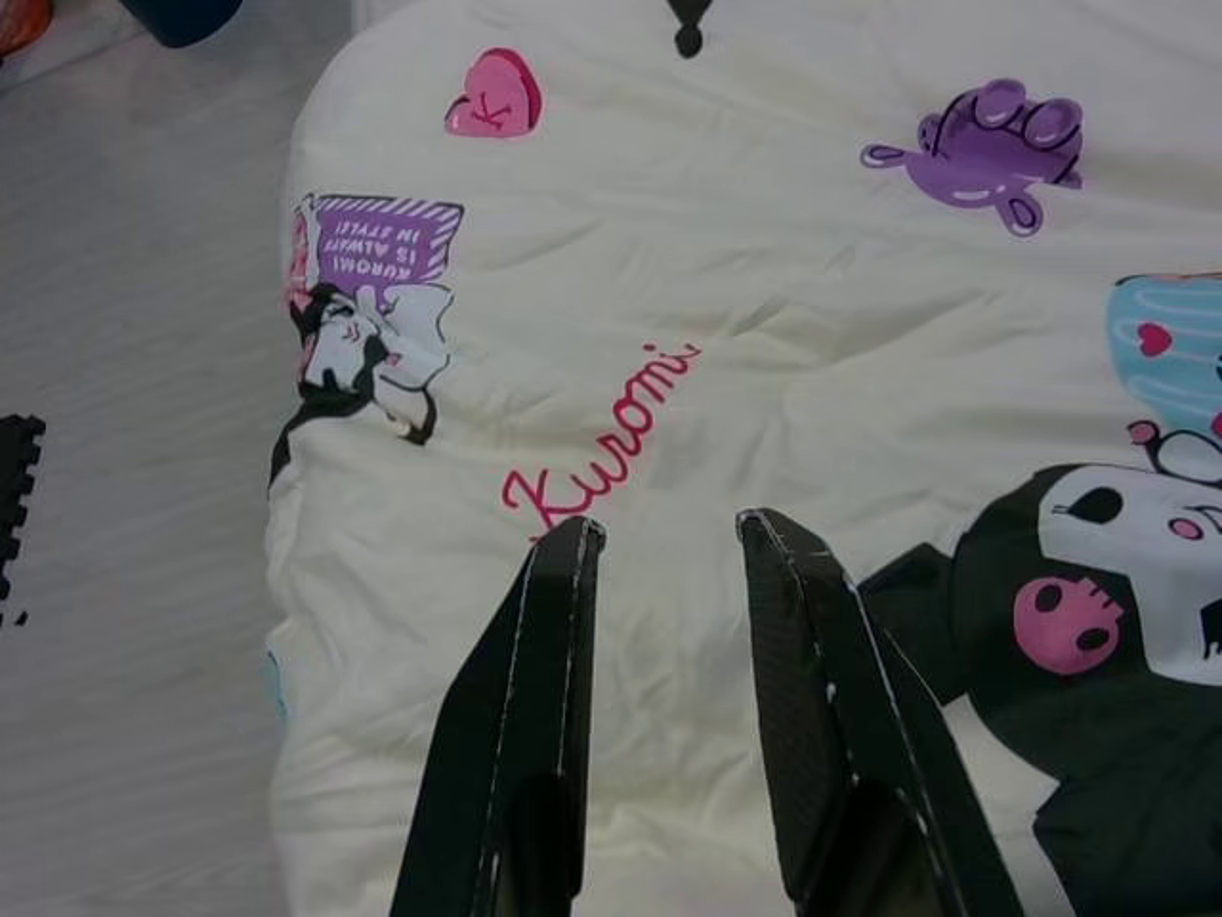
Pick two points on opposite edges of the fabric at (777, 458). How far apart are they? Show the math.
True size: about 44.7 cm
Edges: (281, 458), (1148, 458)
Size in pixels = 1148 - 281 = 867 px
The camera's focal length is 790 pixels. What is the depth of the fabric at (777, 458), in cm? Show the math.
Depth = focal length * true size / size in pixels = 790 * 44.7 / 867 = 40.7 cm
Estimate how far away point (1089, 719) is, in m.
0.287
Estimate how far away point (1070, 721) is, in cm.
28.7
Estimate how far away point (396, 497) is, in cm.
40.9
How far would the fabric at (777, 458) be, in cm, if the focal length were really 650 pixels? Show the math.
Depth = focal length * true size / size in pixels = 650 * 44.7 / 867 = 33.5 cm
